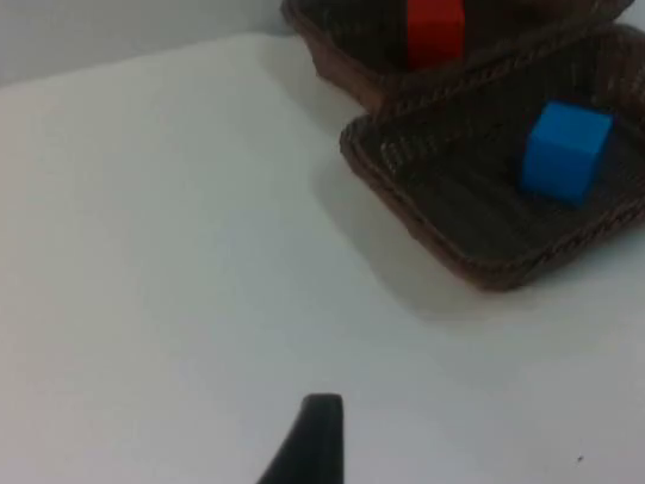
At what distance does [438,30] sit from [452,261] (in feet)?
0.893

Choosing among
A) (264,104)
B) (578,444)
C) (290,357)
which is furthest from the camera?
(264,104)

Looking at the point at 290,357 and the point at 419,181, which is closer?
the point at 290,357

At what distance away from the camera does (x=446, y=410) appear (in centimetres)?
45.9

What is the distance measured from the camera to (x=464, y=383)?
1.546 feet

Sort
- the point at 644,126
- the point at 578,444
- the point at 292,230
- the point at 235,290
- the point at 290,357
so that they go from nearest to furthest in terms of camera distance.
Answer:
the point at 578,444, the point at 290,357, the point at 235,290, the point at 292,230, the point at 644,126

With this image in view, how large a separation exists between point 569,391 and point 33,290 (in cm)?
38.3

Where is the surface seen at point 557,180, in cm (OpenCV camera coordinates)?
(17.6, -4.6, 54.8)

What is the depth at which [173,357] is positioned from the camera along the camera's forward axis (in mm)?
499

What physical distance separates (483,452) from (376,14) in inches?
17.99

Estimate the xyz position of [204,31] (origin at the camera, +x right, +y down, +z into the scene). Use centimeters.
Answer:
(-12.2, -21.8, 76.3)

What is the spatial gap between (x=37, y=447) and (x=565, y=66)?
1.642 ft

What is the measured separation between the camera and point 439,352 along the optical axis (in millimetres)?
489

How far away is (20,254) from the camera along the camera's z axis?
1.886ft

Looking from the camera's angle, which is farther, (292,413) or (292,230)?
(292,230)

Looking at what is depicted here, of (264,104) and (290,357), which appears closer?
(290,357)

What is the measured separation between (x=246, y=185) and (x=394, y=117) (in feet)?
0.451

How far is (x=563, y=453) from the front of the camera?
0.435 metres

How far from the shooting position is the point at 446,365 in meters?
0.481

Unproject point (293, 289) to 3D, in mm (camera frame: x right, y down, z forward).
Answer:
(-21, 34, 534)

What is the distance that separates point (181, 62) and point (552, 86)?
36.4cm

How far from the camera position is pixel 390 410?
461 mm

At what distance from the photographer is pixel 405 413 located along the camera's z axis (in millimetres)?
459
